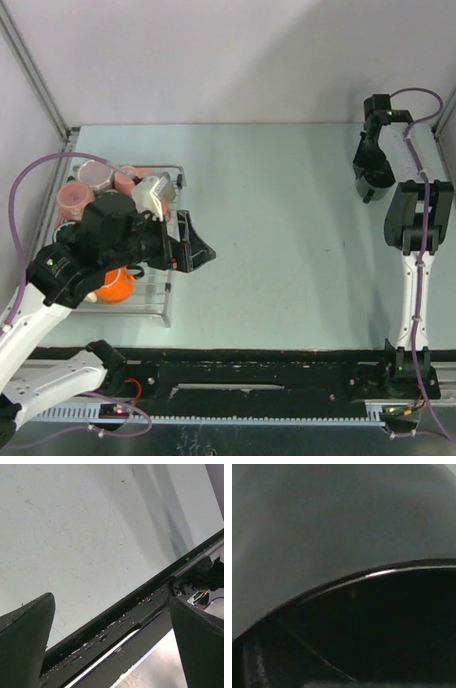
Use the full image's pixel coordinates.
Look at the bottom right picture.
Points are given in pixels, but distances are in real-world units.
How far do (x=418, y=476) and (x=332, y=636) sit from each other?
66 mm

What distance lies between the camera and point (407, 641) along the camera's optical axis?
165 mm

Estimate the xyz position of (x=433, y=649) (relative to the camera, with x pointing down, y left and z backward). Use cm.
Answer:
(2.3, -2.7, -16.1)

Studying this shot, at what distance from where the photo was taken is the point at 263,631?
95mm

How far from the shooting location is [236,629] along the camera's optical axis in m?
0.09

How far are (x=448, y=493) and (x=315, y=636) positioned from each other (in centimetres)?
7.0

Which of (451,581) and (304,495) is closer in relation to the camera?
(304,495)

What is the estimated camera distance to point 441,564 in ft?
0.32

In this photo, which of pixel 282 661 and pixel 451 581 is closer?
pixel 282 661

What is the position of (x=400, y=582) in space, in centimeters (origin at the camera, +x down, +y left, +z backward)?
(0.2, -1.9, -17.5)

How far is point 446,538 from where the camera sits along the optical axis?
103 mm

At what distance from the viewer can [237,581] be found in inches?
4.11

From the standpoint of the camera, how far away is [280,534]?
109mm

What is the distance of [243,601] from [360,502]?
3.8 centimetres

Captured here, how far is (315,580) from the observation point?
94 millimetres

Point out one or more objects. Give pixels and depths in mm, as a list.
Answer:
- dark cup [366,513]: 108 mm

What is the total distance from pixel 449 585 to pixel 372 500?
62 millimetres
